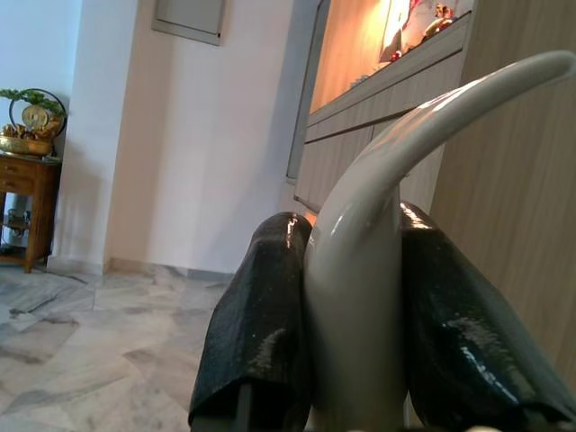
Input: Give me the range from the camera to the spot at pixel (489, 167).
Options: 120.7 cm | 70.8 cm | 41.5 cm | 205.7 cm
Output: 70.8 cm
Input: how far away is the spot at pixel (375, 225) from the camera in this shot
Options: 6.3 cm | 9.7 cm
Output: 6.3 cm
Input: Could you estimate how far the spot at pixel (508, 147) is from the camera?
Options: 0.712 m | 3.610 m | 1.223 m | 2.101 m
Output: 0.712 m
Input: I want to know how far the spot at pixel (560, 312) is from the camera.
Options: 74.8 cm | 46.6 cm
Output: 74.8 cm
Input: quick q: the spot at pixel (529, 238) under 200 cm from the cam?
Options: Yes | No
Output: Yes
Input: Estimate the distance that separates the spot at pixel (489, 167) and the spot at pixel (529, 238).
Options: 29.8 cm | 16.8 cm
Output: 16.8 cm
